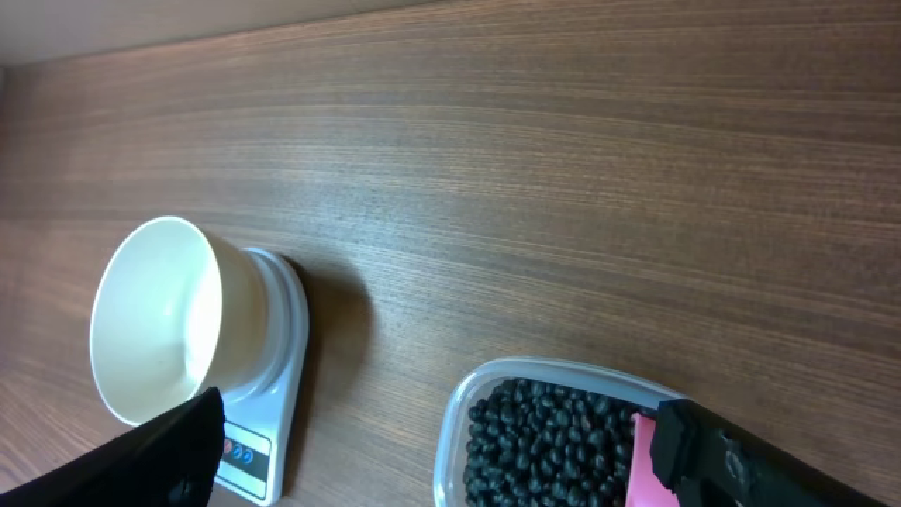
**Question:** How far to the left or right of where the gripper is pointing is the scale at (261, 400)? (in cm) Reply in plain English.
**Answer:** The off-center distance of the scale at (261, 400) from the gripper centerline is 16.5 cm to the left.

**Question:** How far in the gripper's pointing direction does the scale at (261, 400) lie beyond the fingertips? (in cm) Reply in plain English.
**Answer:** Looking down the gripper's axis, the fingertips are behind the scale at (261, 400) by 23.8 cm.

